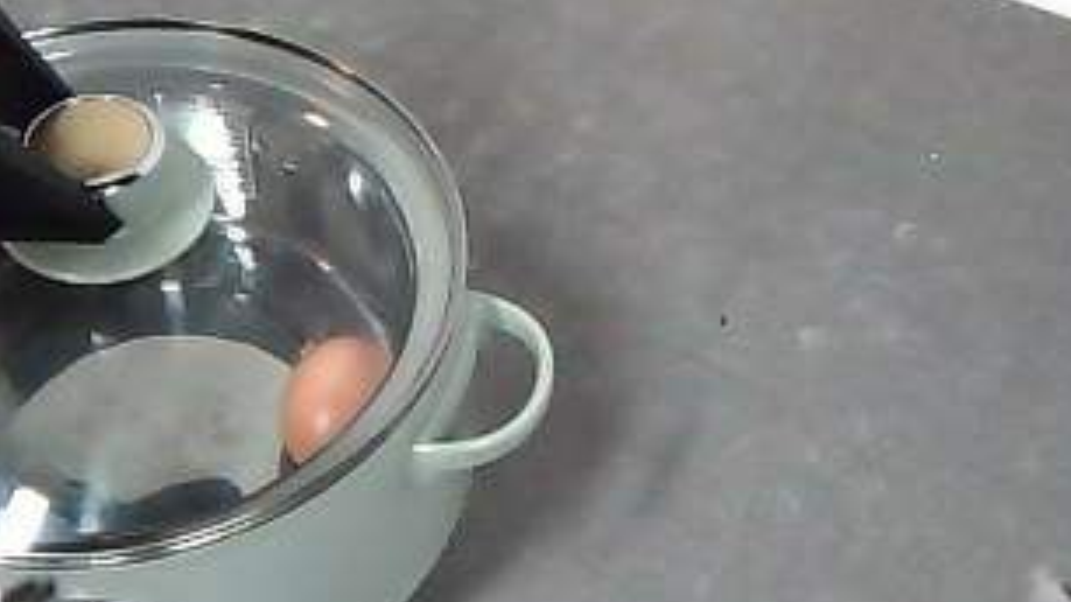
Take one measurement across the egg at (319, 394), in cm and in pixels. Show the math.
Actual size ≈ 4.6 cm
Opposite edges: (283, 431), (372, 342)
Apparent size = √((372 - 283)² + (431 - 342)²) = 126 px
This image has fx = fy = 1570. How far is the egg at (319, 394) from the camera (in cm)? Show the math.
Depth = focal length × actual size / apparent size = 1570 × 4.6 / 126 = 57.3 cm
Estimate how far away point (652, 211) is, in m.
0.746
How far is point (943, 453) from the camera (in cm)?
67.0
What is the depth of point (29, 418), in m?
0.632
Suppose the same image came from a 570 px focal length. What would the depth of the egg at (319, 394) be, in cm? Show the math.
Depth = focal length × actual size / apparent size = 570 × 4.6 / 126 = 20.8 cm
